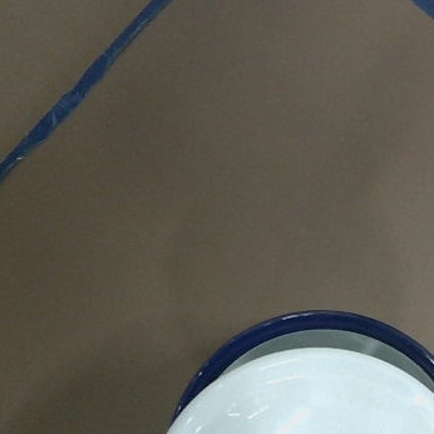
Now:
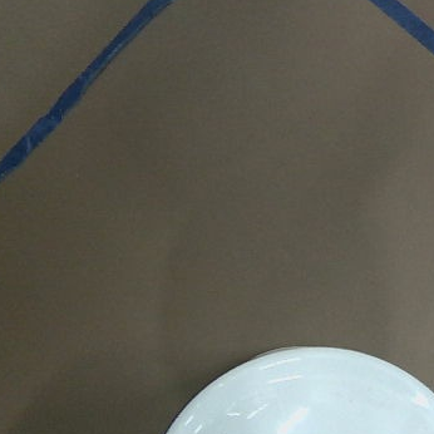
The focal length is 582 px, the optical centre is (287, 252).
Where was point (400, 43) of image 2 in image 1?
[416, 21]
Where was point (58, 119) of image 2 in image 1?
[82, 95]
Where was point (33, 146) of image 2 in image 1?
[58, 121]
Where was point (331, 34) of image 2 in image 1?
[348, 12]
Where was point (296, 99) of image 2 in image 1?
[313, 76]
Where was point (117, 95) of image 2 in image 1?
[139, 72]
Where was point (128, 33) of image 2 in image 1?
[150, 11]
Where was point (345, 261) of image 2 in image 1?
[360, 234]
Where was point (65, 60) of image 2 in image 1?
[89, 38]
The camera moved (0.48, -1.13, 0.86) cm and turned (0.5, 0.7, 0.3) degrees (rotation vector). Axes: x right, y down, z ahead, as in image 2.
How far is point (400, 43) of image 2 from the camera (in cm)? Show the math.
Match in image 1: (416, 21)
Lens distortion: small
With the camera's turn undone = (416, 21) rotated by (-0.5, -0.7, -0.3) degrees = (407, 27)
Disparity in y = 27 - 43 = -16 px
Pixels from centre = 27 - 252 = -225 px
Depth = (focal length · move down - pixels from centre · move ahead) / disparity = (582 · (-1.13) - (-225) · 0.86) / (-16) = (-657.66 - (-193.5)) / (-16) = -464.16 / (-16) = 29.0 cm
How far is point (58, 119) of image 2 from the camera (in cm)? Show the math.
Match in image 1: (82, 95)
Lens distortion: small
With the camera's turn undone = (82, 95) rotated by (-0.5, -0.7, -0.3) degrees = (74, 101)
Disparity in y = 101 - 119 = -18 px
Pixels from centre = 101 - 252 = -151 px
Depth = (focal length · move down - pixels from centre · move ahead) / disparity = (582 · (-1.13) - (-151) · 0.86) / (-18) = (-657.66 - (-129.86)) / (-18) = -527.8 / (-18) = 29.3 cm
